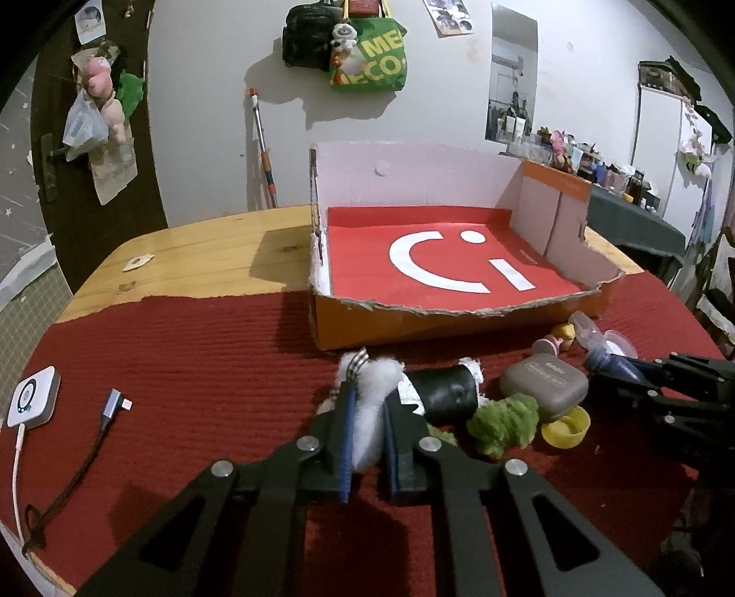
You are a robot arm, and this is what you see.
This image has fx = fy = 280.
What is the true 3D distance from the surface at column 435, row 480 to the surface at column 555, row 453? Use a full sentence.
Between the surface at column 435, row 480 and the surface at column 555, row 453, the distance is 0.108 m.
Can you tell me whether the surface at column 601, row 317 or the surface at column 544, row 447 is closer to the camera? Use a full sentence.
Of the two, the surface at column 601, row 317 and the surface at column 544, row 447, the one nearest the camera is the surface at column 544, row 447.
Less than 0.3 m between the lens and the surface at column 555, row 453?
Yes
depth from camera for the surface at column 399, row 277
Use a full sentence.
The surface at column 399, row 277 appears at a camera distance of 0.249 m.
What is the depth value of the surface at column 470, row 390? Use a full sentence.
The surface at column 470, row 390 is at a depth of 0.141 m.
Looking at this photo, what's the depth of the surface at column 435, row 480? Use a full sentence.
Measured from the camera, the surface at column 435, row 480 is 0.068 m away.
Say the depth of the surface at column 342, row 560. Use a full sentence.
The depth of the surface at column 342, row 560 is 0.089 m.
